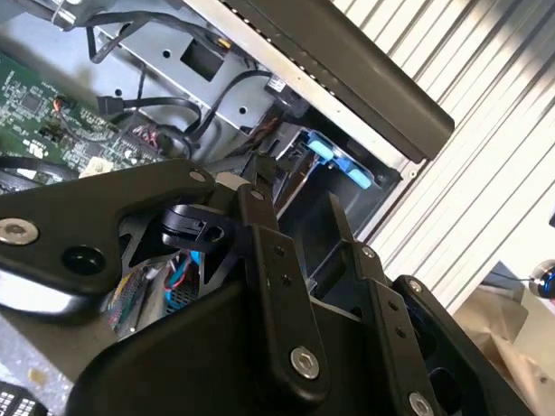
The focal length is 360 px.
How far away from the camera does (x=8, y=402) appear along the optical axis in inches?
13.62

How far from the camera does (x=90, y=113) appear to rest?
307 millimetres

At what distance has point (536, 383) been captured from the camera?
0.636 m

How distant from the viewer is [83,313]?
0.063 m

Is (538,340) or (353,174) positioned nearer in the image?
(353,174)

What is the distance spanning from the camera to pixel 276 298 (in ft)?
0.245

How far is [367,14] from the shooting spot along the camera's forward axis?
33.9cm

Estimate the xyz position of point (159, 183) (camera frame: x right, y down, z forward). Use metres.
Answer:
(-0.032, -0.007, 0.097)

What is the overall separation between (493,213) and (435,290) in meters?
0.119

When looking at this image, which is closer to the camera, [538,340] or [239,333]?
[239,333]

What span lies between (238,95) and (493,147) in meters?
0.318

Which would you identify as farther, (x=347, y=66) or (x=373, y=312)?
(x=347, y=66)

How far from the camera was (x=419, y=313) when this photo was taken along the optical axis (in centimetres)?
10.5

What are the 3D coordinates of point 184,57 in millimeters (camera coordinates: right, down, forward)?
(-62, -101, 239)

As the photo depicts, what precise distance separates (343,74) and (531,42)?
12.59 inches

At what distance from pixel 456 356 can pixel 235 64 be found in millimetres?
214

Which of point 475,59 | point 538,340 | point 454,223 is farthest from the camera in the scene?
point 538,340

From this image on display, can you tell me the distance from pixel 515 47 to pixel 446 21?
0.289 ft

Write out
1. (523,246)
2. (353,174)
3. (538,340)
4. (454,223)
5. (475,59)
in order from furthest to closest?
(538,340), (523,246), (454,223), (475,59), (353,174)

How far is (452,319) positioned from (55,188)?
0.110 meters

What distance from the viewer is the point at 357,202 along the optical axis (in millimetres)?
252

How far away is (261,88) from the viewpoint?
9.86 inches

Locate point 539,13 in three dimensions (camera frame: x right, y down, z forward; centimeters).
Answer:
(27.4, -20.4, 36.9)
